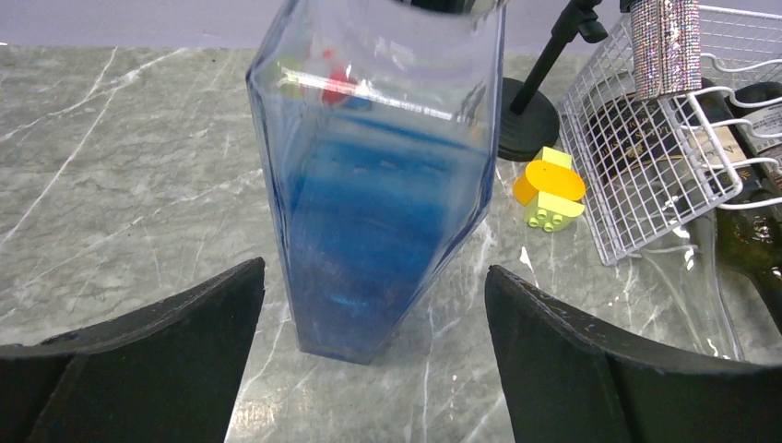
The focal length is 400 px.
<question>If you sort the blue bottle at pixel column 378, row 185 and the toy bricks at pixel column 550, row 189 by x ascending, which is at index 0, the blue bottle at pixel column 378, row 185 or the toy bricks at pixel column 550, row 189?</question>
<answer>The blue bottle.</answer>
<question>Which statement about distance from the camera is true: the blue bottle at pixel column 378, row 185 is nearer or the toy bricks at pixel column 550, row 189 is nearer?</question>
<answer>The blue bottle is nearer.</answer>
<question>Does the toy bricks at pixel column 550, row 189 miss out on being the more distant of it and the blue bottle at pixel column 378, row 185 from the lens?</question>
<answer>No.</answer>
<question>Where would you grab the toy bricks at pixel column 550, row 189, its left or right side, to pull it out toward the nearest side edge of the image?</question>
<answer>Right.</answer>
